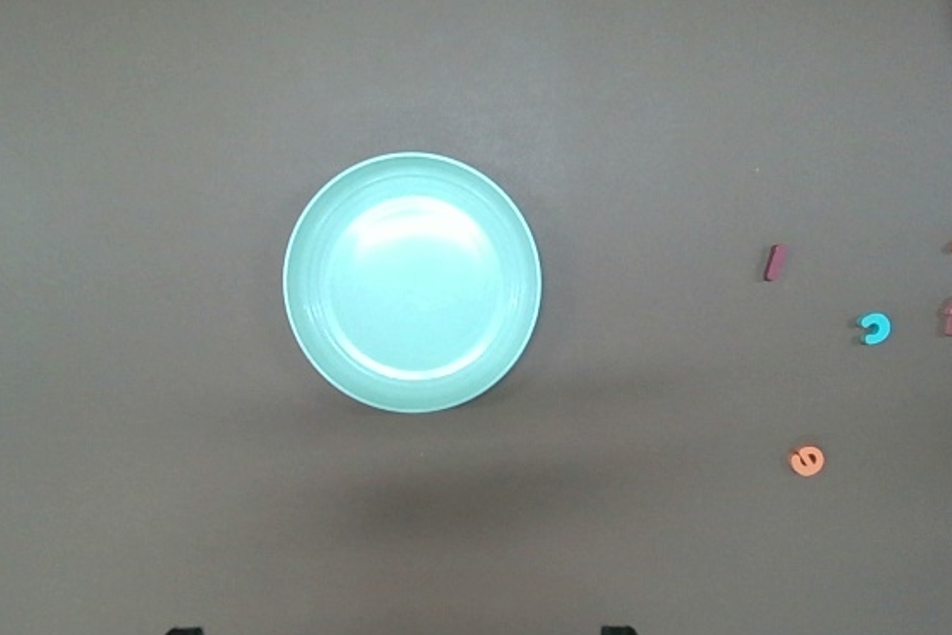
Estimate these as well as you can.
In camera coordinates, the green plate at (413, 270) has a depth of 0.527 meters.
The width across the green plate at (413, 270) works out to 0.196 meters.
